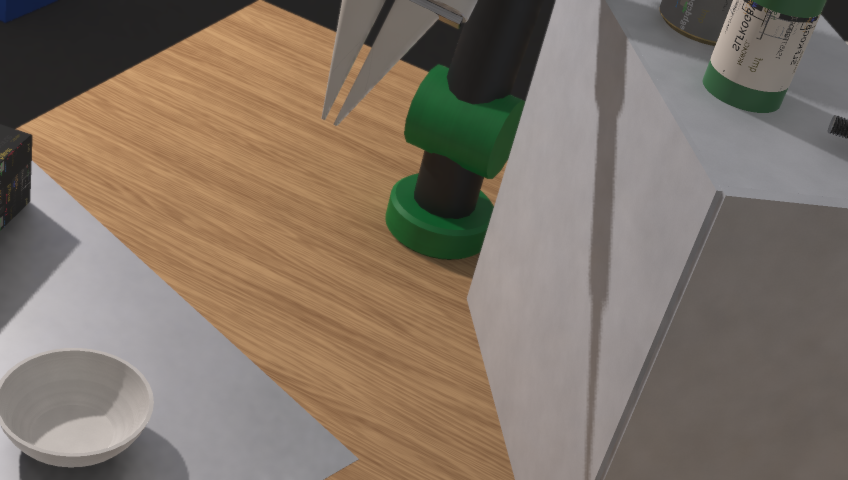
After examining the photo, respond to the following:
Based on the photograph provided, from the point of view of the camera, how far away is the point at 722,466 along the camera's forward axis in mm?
792

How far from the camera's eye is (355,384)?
99.0 cm

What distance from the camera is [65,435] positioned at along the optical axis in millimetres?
875

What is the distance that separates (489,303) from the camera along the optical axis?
1045mm

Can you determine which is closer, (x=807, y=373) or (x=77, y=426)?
(x=807, y=373)

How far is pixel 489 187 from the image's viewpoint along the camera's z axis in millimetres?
1278

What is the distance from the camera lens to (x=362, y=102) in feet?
4.48

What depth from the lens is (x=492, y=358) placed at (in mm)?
1024

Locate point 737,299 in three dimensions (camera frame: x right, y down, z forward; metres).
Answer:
(0.180, 0.034, 0.705)

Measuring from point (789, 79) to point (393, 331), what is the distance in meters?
0.43

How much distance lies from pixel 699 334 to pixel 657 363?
0.03m

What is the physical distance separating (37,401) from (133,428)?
0.247 ft

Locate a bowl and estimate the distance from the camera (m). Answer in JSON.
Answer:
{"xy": [74, 406], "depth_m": 0.899}

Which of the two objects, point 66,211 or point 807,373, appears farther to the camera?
point 66,211

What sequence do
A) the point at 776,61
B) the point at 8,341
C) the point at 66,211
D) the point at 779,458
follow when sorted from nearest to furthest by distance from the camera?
1. the point at 776,61
2. the point at 779,458
3. the point at 8,341
4. the point at 66,211

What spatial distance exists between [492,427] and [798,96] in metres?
0.36

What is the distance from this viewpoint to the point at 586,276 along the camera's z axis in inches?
32.84

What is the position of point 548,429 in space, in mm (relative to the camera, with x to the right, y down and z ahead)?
(89, 136, 880)
